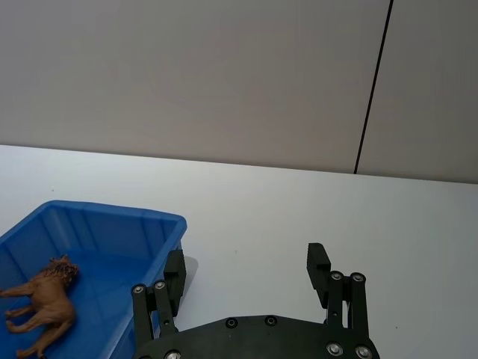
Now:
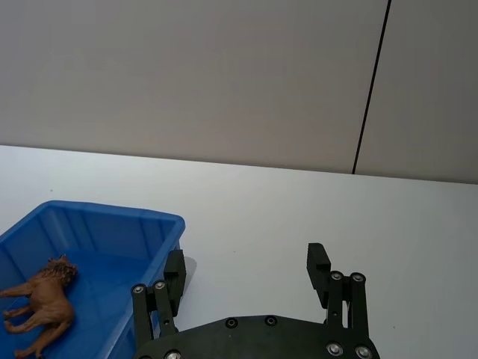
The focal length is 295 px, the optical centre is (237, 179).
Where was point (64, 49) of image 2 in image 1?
[66, 49]
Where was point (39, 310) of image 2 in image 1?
[40, 310]
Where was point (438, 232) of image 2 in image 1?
[440, 232]
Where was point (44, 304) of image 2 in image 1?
[46, 303]
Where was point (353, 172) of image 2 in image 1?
[355, 172]
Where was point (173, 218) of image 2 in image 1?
[175, 217]
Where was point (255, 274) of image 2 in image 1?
[257, 274]
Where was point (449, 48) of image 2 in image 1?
[452, 47]
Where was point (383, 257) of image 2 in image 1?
[385, 257]
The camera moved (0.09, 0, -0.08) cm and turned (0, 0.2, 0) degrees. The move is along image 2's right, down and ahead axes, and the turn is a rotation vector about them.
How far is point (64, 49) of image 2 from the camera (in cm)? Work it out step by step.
Same point in image 1: (66, 49)
Lens distortion: small
Corrected for the turn = (66, 49) rotated by (0, -0.2, 0) degrees = (65, 49)
Shift in x = 65 − 64 = 1 px, too small to triangulate
Estimated depth ≈ 51.7 cm
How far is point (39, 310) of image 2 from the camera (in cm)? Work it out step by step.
Same point in image 1: (40, 310)
Lens distortion: small
Corrected for the turn = (40, 310) rotated by (0, -0.2, 0) degrees = (39, 310)
Shift in x = 39 − 39 = 0 px, too small to triangulate
Estimated depth ≈ 27.7 cm
